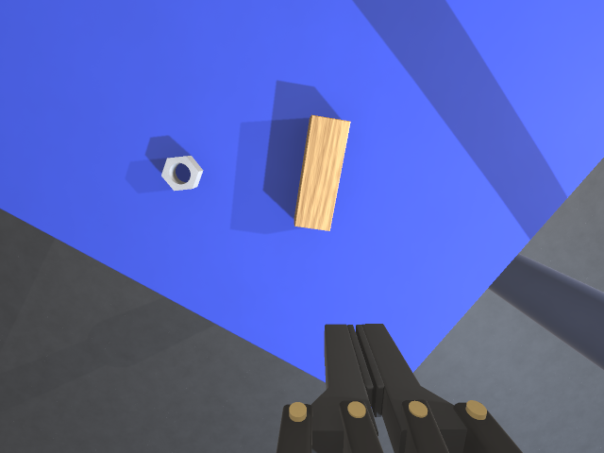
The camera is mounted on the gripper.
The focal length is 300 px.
What distance separates the nut @ (173, 176) from the camera?
=> It's roughly 29.7 cm from the lens.
Next, the distance between the block @ (321, 172) and the nut @ (173, 176).
=> 14.9 cm
How far is the point at (554, 3) from the point at (544, 382)?
=> The distance is about 155.5 cm.
From this vantage point, how far off is the point at (179, 443)?
=> It's 129.0 cm away.
